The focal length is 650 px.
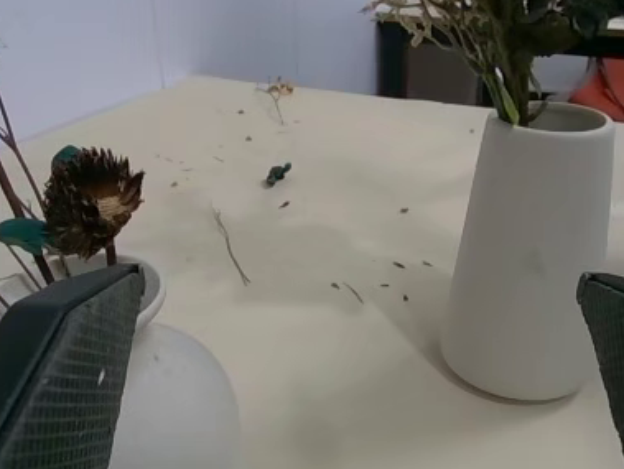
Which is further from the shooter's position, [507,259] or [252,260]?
[252,260]

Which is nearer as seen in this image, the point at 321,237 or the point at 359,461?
the point at 359,461

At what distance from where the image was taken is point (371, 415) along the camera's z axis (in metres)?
0.31

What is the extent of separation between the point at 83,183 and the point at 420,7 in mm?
164

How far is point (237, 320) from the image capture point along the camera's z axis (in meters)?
0.39

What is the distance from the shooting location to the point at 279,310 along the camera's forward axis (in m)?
0.40

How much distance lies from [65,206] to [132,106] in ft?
2.36

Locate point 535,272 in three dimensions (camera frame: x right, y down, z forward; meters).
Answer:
(0.098, 0.017, 0.286)

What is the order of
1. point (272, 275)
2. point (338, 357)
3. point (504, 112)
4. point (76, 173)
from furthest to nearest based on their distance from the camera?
point (272, 275)
point (338, 357)
point (504, 112)
point (76, 173)

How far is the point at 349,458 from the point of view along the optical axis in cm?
28.7

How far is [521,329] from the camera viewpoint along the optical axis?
0.30 m

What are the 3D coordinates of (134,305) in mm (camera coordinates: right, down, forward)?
(-28, 11, 103)

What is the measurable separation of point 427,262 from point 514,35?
0.21m

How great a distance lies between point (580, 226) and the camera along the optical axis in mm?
281

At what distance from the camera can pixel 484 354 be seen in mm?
310

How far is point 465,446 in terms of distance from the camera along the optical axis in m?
0.29

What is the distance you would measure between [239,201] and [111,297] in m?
0.46

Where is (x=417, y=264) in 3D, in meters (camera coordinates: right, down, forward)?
(0.071, 0.021, 0.444)

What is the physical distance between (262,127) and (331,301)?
376 mm

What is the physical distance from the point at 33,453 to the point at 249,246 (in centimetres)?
41.3

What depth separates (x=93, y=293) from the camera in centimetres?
8.4

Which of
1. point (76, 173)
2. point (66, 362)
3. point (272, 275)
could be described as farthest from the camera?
point (272, 275)
